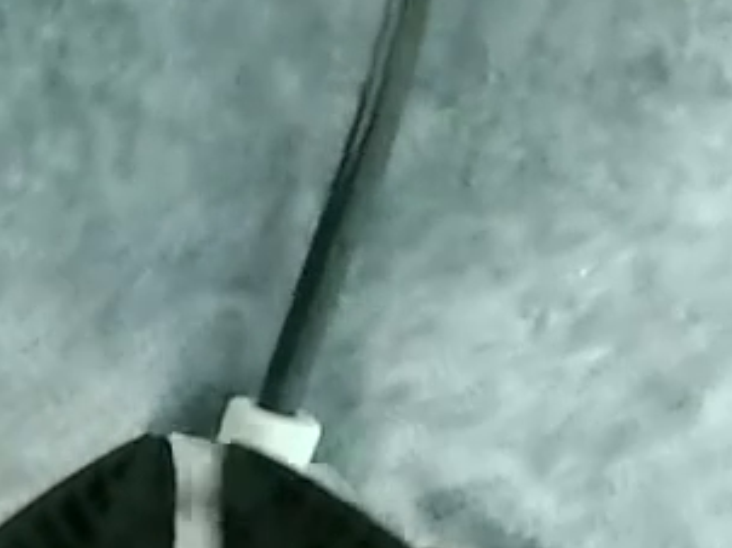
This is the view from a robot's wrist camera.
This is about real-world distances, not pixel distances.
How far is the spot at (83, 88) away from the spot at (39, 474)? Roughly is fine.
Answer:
Close to 2 inches.
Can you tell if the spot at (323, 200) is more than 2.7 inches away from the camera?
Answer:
Yes
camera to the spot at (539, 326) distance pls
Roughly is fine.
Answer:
I'd estimate 6 inches.
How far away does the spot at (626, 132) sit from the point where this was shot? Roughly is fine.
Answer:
Roughly 5 inches.
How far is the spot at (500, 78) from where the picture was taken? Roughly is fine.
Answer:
It's roughly 5 inches from the lens.
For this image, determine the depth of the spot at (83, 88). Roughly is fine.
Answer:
Roughly 5 inches.
